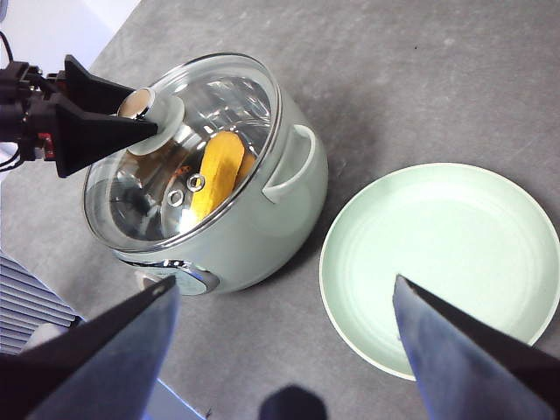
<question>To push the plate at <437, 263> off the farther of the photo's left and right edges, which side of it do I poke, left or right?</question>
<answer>Right</answer>
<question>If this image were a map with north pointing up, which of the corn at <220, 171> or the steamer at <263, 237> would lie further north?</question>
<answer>The corn</answer>
